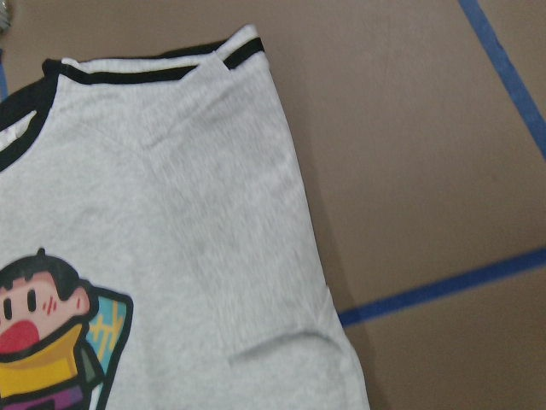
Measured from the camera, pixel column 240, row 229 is 28.1 cm away.
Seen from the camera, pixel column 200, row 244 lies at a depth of 28.9 cm.
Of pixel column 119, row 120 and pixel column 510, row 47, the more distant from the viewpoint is pixel column 119, row 120.
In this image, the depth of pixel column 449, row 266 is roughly 23.4 cm.
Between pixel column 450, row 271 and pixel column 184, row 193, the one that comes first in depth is pixel column 450, row 271.
